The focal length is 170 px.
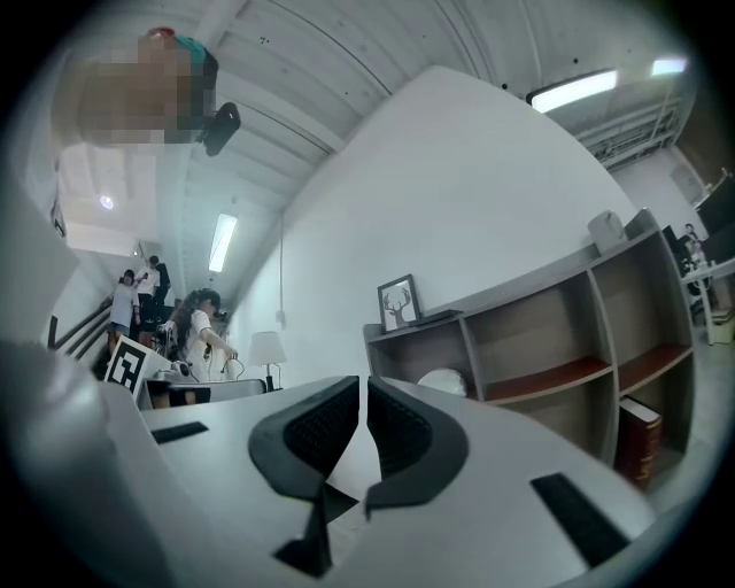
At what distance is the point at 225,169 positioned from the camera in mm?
1204

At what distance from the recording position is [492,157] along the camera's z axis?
45.9 cm

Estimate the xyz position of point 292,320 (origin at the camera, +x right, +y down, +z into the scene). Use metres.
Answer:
(-0.588, 0.228, 1.285)

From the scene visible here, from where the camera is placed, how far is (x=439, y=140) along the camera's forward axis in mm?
612

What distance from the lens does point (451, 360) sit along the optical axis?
0.487 meters

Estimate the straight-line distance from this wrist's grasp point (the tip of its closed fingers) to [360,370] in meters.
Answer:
0.715

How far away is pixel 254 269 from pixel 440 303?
292.0cm

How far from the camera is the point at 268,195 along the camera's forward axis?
65.28 inches

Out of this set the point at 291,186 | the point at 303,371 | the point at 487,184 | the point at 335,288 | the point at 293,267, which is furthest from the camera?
the point at 291,186

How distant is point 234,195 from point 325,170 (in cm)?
112.6

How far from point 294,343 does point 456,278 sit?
1.167 meters

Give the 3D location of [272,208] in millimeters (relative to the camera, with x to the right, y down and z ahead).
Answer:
(-1148, -1013, 1836)

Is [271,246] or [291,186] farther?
[271,246]

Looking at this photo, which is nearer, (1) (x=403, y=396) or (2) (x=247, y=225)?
(1) (x=403, y=396)

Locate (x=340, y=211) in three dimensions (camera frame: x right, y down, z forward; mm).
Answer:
(-171, -509, 1038)

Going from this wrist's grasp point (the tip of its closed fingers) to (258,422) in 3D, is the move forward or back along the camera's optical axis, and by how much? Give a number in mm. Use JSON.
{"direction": "back", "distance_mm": 60}

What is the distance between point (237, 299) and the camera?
354.5 centimetres

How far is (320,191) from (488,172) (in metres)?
1.224

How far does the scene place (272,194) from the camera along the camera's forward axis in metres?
1.661

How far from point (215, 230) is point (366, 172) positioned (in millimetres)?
1673

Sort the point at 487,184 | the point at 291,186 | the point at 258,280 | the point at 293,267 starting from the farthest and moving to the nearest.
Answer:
the point at 258,280
the point at 291,186
the point at 293,267
the point at 487,184

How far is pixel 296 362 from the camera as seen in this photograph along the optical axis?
45.77 inches

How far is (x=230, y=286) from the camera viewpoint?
10.713 ft

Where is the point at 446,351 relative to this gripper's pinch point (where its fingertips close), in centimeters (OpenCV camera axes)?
(25.5, 13.7, 39.8)

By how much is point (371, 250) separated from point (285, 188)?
1.550 m

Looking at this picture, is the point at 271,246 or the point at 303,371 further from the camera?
the point at 271,246

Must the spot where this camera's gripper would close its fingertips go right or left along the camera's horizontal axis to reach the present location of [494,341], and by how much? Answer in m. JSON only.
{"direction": "right", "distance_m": 0.365}
